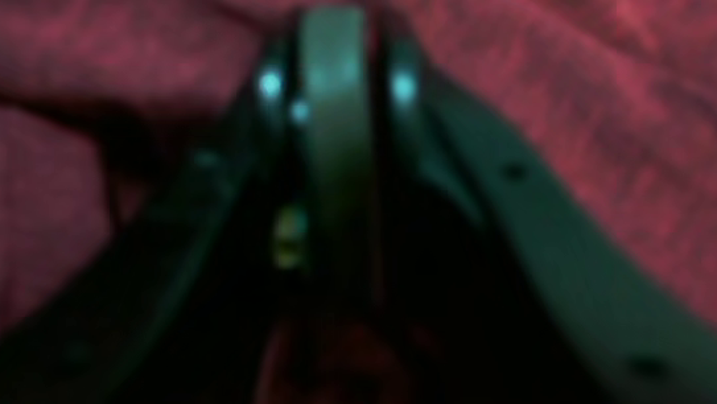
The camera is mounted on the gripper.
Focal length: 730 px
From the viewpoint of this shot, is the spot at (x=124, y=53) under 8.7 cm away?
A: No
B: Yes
A
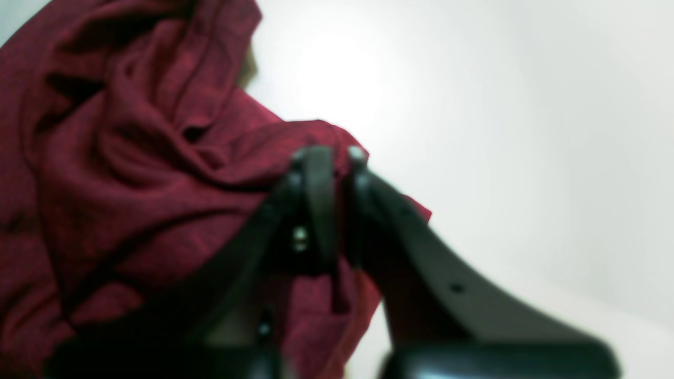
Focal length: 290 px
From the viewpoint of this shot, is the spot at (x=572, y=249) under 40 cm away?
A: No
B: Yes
B
